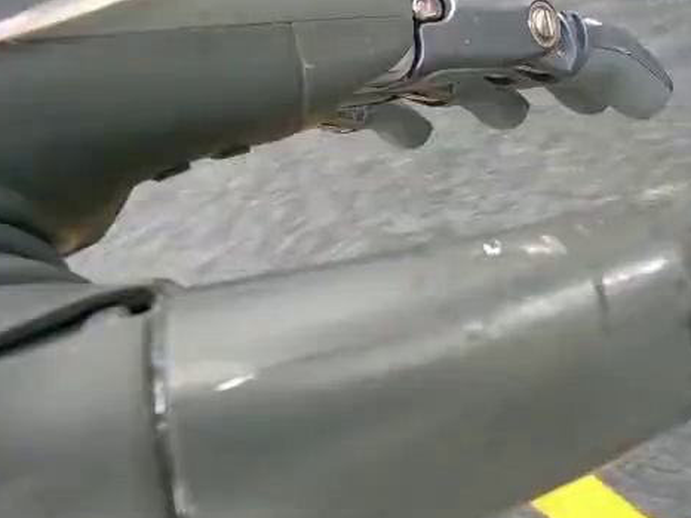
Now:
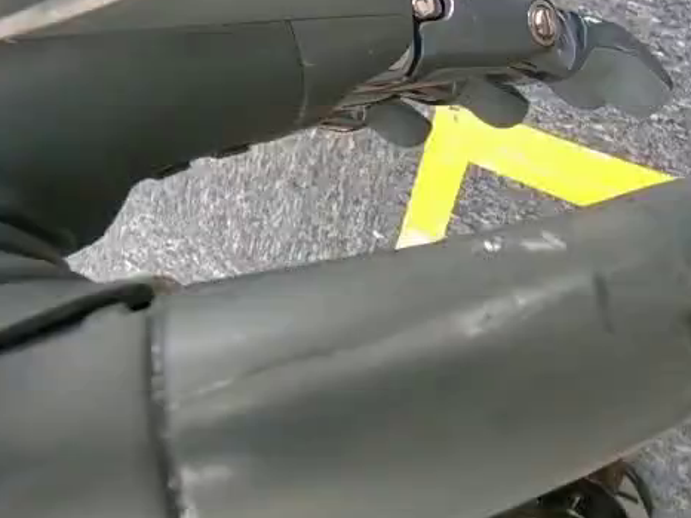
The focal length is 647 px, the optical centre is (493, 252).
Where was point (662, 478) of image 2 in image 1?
out of view
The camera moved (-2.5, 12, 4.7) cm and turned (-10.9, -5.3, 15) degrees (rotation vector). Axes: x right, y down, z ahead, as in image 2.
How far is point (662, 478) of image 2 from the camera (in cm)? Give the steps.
Same point in image 1: out of view, so can't triangulate
Estimated depth ≈ 68.3 cm
